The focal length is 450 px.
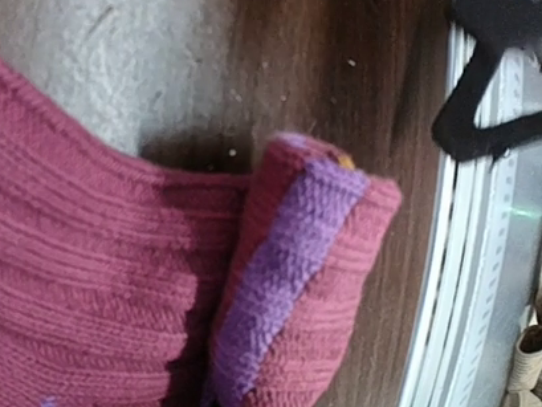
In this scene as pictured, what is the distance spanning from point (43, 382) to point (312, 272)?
0.05m

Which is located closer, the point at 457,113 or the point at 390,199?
the point at 390,199

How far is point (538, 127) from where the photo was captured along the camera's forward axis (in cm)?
13.0

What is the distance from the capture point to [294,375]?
7.4 cm

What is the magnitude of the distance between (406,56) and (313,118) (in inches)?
2.21

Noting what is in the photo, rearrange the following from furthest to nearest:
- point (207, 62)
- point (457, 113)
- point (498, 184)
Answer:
point (498, 184) > point (457, 113) > point (207, 62)

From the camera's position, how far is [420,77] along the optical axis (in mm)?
153

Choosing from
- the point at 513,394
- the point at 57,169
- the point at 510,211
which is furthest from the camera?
the point at 513,394

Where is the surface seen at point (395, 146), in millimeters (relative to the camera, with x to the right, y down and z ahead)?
(42, -19, 145)

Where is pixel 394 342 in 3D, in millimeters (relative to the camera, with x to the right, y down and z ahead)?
(50, 57, 172)

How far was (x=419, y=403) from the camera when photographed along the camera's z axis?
0.22 meters

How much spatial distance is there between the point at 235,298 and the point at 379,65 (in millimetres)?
90

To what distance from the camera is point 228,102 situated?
0.295 ft

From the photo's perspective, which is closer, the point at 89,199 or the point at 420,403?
the point at 89,199

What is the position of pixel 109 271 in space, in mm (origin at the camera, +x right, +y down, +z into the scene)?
(-26, 11, 70)

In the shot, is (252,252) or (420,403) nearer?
(252,252)

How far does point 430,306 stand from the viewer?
7.67 inches

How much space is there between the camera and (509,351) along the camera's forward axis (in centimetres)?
39.7

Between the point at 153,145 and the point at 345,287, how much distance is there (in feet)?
0.14

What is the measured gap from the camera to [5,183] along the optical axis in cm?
5.5

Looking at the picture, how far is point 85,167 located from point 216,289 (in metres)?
0.03

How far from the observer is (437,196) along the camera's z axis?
0.591ft

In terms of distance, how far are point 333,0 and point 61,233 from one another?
0.09 metres
